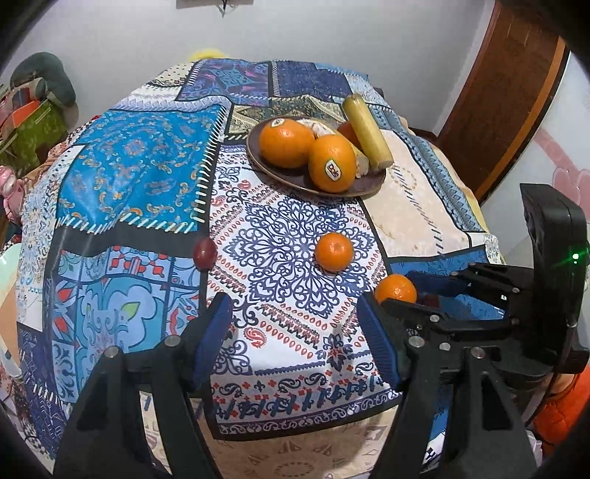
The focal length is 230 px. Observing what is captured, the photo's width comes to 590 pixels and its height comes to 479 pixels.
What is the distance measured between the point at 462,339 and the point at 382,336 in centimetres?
7.4

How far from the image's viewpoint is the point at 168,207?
8.35 inches

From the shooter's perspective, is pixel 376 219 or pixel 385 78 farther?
pixel 385 78

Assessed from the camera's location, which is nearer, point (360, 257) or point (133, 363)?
point (133, 363)

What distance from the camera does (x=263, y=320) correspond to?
6.27 inches

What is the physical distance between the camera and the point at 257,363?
13.5cm

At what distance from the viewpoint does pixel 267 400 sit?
0.117 metres

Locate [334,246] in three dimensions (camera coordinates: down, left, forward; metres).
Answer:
(0.007, -0.032, 0.188)

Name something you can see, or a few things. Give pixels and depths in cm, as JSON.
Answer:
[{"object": "red grape", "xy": [204, 251], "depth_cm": 17.7}]

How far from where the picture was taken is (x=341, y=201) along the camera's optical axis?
25.2 cm

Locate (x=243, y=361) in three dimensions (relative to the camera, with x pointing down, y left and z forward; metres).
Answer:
(0.084, 0.035, 0.134)

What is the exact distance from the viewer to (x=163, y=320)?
0.138m

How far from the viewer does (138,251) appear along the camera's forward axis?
16.5 centimetres

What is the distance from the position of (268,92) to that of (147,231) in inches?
15.90

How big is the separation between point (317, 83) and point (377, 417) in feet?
2.013

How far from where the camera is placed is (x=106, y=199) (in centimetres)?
19.4

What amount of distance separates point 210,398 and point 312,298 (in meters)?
0.110

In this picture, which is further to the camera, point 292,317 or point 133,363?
point 292,317
